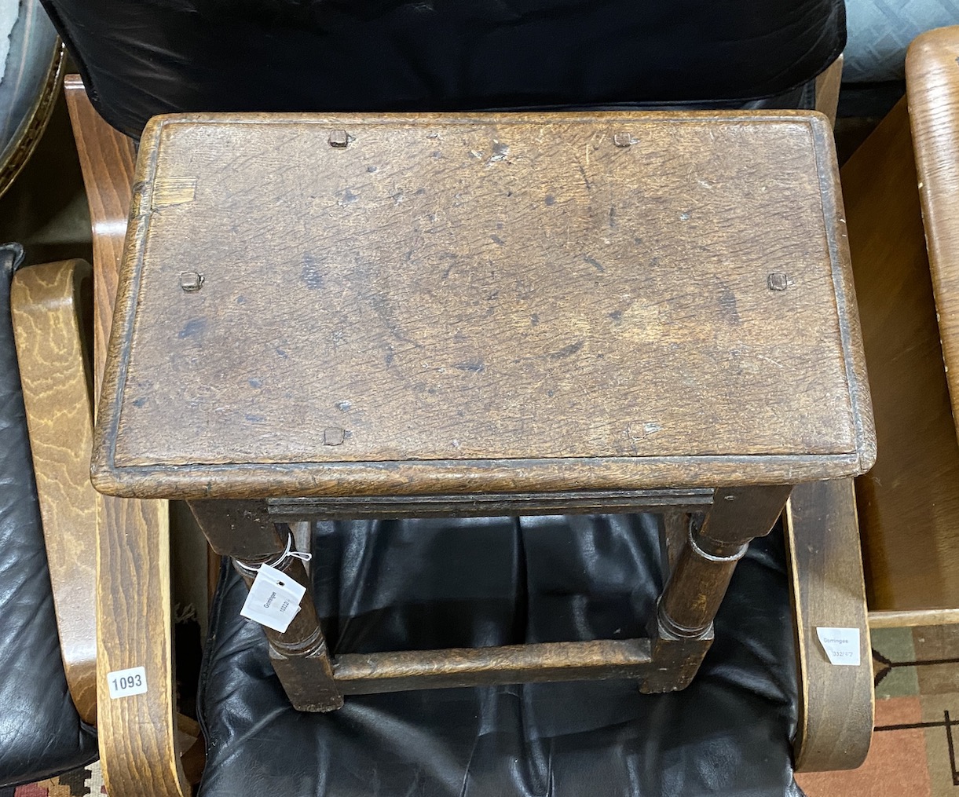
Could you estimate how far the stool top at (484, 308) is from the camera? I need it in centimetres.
82.9
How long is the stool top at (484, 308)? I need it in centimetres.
50.6
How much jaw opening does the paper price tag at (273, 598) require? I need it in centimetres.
3.8
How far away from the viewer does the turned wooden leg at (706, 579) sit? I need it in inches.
36.7
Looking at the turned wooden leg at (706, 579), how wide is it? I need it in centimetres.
4.4
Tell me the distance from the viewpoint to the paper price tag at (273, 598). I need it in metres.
0.900
